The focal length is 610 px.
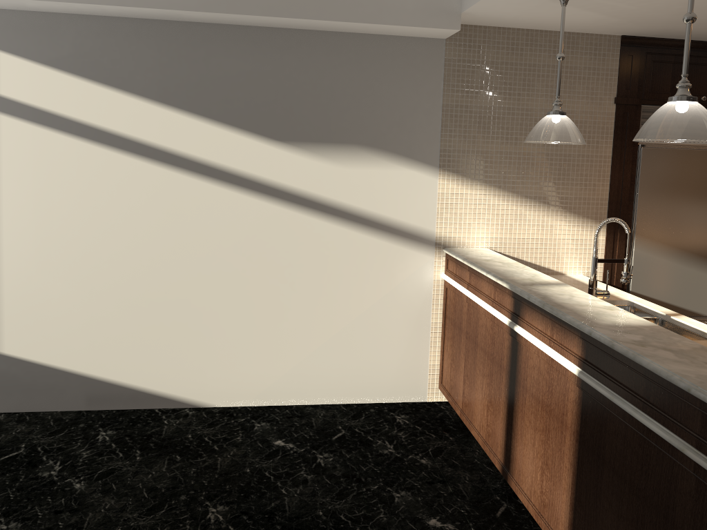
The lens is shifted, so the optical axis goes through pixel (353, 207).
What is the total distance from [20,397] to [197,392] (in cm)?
109

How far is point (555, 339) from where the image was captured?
8.63 ft

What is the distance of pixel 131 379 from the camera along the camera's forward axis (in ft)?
12.9

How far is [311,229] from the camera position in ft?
13.2

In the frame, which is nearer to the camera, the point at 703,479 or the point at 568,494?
the point at 703,479

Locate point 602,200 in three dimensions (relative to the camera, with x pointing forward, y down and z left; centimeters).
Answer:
(431, -5, -176)

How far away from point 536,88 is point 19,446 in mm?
3871

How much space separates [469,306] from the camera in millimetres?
3716

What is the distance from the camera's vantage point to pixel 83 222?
3.81m

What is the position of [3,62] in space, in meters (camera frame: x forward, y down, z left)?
(3.65, -0.87, 2.09)

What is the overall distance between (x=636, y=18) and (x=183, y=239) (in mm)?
3115

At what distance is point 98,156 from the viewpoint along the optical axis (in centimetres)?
378

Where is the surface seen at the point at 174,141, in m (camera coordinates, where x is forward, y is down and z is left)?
(3.84, -0.41, 1.13)

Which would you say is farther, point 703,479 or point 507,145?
point 507,145

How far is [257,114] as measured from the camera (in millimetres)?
3901

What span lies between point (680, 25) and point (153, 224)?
3561 mm

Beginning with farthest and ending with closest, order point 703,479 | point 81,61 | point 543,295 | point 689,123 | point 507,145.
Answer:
point 507,145 → point 81,61 → point 543,295 → point 689,123 → point 703,479

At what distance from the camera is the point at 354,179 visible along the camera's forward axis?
403 centimetres

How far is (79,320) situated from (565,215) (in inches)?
131

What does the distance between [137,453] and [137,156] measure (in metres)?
1.75

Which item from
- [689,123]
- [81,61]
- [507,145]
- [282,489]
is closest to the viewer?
[689,123]

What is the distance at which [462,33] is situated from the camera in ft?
13.3

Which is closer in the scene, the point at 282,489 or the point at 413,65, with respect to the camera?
the point at 282,489
